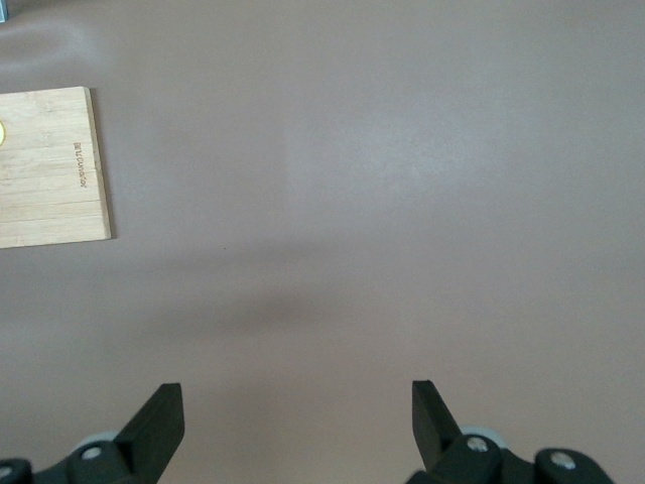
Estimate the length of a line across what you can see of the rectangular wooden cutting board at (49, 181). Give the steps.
Real size: about 23.7 cm
Edge pixels: (42, 91), (55, 243)
Size in pixels = sqrt((55 - 42)^2 + (243 - 91)^2) = 153 px
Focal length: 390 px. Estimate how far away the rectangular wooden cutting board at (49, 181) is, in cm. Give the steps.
Distance from the camera = focal length * real size / size in pixels = 390 * 23.7 / 153 = 60.4 cm
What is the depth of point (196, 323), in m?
0.647
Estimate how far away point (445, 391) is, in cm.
64.0
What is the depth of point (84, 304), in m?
0.653
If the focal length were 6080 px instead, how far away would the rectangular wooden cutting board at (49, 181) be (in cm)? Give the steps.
Distance from the camera = focal length * real size / size in pixels = 6080 * 23.7 / 153 = 941.8 cm
